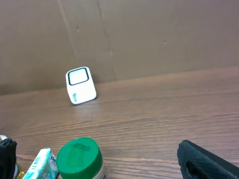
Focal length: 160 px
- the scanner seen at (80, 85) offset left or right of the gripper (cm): 7.0 left
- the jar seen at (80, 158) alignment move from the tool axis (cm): 3.0 left, 11.3 down
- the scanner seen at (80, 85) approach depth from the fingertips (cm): 42.1
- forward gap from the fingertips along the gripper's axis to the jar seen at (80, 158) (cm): 9.4
